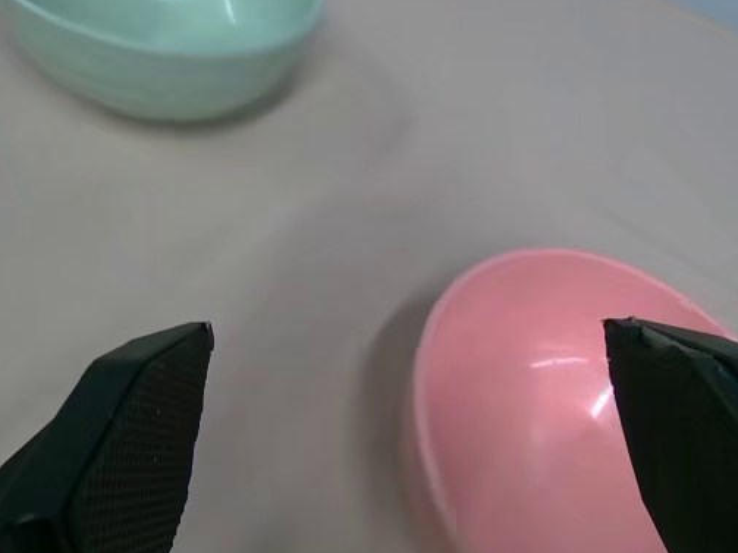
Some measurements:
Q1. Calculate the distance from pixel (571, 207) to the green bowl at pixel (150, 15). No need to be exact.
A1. 10 inches

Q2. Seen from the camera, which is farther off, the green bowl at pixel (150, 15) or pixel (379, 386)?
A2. the green bowl at pixel (150, 15)

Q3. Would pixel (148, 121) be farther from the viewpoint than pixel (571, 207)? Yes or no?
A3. no

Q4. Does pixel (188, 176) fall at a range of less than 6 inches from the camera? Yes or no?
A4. no

